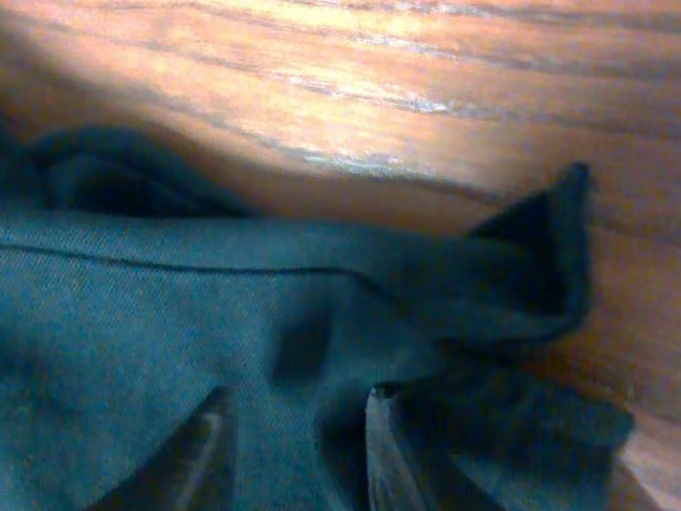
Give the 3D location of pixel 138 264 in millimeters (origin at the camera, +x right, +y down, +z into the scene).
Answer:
(-52, 2, 113)

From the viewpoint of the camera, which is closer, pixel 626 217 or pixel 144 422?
pixel 626 217

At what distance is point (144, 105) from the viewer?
130 millimetres

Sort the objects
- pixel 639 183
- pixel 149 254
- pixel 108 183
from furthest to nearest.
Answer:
pixel 108 183
pixel 149 254
pixel 639 183

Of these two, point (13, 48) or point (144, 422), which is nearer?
point (144, 422)

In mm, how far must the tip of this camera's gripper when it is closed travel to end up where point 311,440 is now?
18

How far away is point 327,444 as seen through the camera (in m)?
0.110

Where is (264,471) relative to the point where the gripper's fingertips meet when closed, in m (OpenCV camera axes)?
(-0.011, 0.019, 0.018)

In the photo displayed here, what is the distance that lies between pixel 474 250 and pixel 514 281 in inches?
0.40

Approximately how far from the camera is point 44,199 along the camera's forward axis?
0.464 ft

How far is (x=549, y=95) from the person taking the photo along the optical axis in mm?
93

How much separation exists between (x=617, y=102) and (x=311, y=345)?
79mm

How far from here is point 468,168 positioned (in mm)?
101

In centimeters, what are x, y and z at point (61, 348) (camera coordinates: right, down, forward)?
(-8.0, 2.7, 12.5)

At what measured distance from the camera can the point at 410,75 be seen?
10.2cm

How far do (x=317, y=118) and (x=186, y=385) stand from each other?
0.077 metres

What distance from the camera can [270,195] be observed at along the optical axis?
12.0cm

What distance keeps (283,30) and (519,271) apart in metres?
0.078

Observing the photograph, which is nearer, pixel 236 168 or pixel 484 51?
pixel 484 51

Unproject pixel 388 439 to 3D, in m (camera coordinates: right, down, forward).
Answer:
(0.008, 0.031, 0.078)

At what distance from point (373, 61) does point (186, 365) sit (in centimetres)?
8.8

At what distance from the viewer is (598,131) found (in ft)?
0.300

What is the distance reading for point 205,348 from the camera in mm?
115

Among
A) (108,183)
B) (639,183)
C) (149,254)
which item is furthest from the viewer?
(108,183)

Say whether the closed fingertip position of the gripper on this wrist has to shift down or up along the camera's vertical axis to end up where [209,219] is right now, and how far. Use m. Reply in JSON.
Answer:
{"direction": "up", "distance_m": 0.044}

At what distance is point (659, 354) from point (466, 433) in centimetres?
4.1

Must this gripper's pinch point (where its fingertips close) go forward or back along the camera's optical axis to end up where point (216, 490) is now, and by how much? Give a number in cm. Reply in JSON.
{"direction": "back", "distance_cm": 1.9}
